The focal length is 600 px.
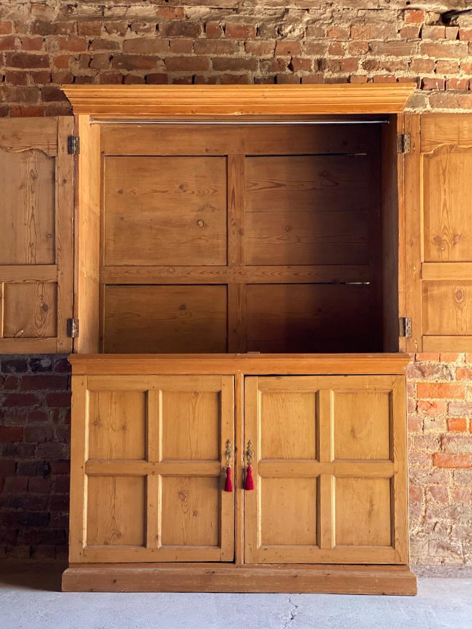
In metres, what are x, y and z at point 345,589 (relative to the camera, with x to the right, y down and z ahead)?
(0.51, 1.27, 2.77)

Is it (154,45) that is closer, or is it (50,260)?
(50,260)

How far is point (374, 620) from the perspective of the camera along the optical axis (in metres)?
2.54

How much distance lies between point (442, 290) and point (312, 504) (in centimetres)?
118

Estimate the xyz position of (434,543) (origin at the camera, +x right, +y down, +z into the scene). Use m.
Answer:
(1.08, 1.24, 3.26)

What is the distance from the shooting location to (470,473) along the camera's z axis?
3.27 metres

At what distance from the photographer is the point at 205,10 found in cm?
343

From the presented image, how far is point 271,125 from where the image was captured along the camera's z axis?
10.8ft

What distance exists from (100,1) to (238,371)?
7.46ft

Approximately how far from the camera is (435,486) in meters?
3.28

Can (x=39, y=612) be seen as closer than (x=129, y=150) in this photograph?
Yes

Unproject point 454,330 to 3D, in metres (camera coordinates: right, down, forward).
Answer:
(1.03, 0.08, 2.83)

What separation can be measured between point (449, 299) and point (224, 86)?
57.5 inches

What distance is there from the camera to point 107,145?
11.2ft

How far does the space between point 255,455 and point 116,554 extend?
2.61 ft

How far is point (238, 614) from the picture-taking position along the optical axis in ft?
8.54

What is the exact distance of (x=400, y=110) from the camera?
289 cm

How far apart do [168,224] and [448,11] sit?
1.99 m

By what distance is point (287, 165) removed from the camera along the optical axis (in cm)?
339

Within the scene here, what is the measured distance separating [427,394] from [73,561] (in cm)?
200

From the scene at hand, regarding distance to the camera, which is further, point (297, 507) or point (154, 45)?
point (154, 45)
